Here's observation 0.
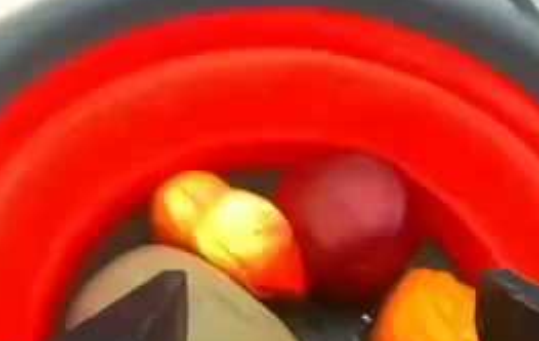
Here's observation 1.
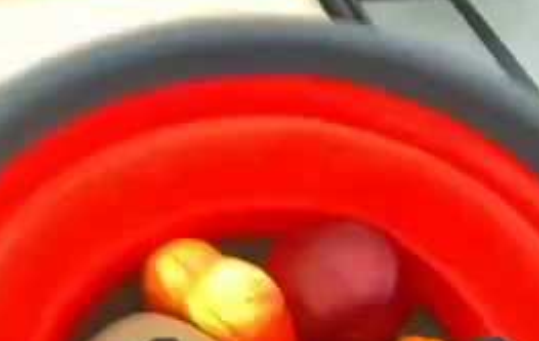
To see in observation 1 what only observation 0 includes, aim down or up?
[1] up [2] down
2
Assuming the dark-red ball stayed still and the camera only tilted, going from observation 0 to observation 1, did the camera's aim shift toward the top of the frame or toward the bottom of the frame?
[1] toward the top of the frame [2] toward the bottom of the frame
1
